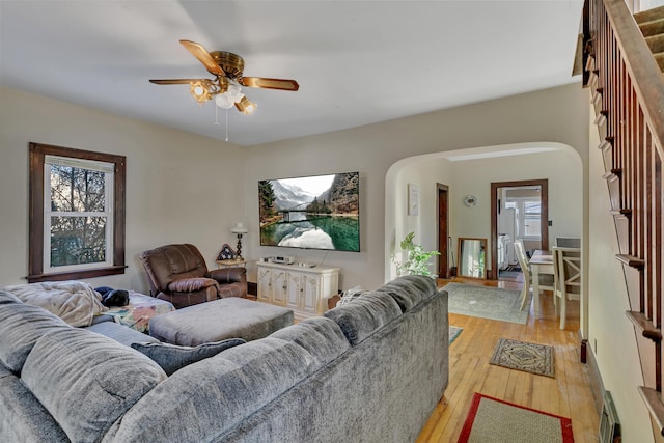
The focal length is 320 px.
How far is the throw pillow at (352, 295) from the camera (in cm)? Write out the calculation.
Endpoints: (335, 307), (364, 289)
Actual size ~ 23.4 cm
Apparent size = sqrt((364 - 335)**2 + (307 - 289)**2) = 34 px
Distance from the camera = focal length * actual size / apparent size = 320 * 23.4 / 34 = 220.2 cm
